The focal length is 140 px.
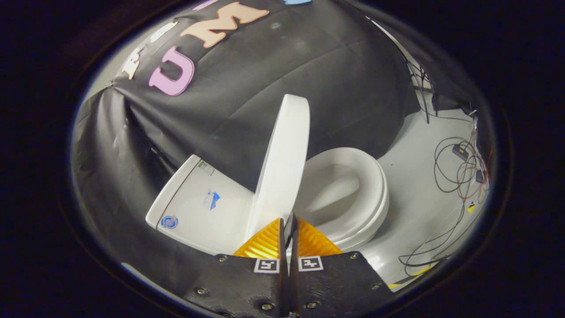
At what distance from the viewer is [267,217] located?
0.131m

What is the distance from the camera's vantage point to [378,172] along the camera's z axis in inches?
10.54

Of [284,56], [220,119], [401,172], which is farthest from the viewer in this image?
[220,119]

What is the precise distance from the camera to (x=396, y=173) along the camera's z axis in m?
0.528

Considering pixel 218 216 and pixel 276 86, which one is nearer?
pixel 218 216

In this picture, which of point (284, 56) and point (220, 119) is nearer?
point (284, 56)

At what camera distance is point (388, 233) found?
365 millimetres

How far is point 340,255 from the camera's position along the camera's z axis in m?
0.066

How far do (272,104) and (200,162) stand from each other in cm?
40.0

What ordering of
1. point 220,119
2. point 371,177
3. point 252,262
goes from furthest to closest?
1. point 220,119
2. point 371,177
3. point 252,262

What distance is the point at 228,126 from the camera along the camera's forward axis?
2.120 feet

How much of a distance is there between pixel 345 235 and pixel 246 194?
1.356ft

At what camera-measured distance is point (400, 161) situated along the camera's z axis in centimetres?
55.5

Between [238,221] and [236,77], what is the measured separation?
25.91 inches

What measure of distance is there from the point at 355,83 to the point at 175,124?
3.126 ft

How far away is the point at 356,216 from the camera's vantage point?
9.93 inches

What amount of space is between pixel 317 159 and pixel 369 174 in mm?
183

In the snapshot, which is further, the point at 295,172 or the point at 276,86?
the point at 276,86

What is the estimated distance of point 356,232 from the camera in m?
0.233

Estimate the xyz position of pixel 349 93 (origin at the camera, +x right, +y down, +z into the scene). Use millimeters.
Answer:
(271, -350, 511)

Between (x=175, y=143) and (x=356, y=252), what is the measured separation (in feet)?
2.886

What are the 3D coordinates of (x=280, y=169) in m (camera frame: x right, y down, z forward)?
(-0.006, 0.005, 0.130)

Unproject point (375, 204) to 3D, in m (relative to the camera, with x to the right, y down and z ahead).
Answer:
(0.174, 0.089, 0.235)
